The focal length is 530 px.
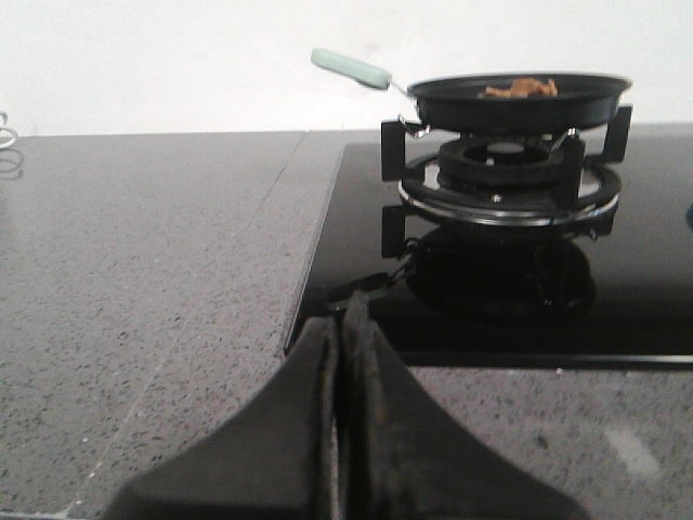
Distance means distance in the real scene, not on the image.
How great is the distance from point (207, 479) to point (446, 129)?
1.165ft

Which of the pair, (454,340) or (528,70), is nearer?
(454,340)

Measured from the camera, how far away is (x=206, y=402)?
0.23 metres

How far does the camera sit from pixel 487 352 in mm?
250

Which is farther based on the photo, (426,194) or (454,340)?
(426,194)

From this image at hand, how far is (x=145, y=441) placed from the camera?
0.692 feet

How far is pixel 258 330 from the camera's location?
27.9 cm

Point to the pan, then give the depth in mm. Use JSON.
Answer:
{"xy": [520, 100], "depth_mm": 345}

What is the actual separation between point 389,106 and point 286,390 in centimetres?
65.2

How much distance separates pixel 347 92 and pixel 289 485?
2.223 ft

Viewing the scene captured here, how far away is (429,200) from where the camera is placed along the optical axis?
0.41 m

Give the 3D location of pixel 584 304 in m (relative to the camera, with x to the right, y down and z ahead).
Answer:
(0.126, 0.037, 0.285)

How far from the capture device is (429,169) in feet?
1.51

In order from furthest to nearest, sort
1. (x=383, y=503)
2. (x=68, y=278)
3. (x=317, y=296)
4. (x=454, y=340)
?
(x=68, y=278), (x=317, y=296), (x=454, y=340), (x=383, y=503)

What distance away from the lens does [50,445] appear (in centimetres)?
21.0

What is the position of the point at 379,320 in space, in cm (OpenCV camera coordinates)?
(1.7, 4.4, 27.8)

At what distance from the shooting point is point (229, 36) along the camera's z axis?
678 mm
